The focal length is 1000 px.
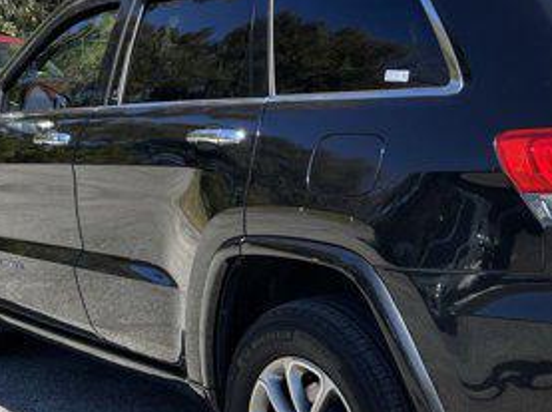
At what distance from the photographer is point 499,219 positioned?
232 cm

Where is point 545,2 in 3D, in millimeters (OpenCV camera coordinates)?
(677, -513, 2486)

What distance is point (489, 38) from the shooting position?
8.20ft

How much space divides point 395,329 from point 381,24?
0.88m

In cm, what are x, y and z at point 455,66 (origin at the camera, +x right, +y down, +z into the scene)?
(46, -36, 254)

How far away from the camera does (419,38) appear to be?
2.68 metres

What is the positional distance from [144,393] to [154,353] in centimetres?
120

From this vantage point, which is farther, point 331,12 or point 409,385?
point 331,12

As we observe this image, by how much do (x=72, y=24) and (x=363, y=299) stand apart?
7.01ft

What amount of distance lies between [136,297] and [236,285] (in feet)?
1.92

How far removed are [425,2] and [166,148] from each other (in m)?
1.11

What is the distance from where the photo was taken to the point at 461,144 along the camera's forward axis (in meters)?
2.43

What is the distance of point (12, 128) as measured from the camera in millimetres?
4437

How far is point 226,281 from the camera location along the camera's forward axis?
10.5 feet

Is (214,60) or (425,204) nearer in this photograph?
(425,204)

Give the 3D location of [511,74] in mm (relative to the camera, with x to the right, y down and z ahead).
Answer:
(574, -323, 2412)

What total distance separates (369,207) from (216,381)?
3.38 feet

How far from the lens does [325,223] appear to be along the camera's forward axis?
2.72m

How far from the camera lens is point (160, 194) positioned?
345 centimetres

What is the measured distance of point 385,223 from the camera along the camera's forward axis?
2.55 m

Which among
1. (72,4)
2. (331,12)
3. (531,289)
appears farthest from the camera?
(72,4)

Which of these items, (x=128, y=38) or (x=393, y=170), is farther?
(x=128, y=38)

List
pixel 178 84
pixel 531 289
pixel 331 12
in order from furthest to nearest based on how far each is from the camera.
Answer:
pixel 178 84 > pixel 331 12 > pixel 531 289
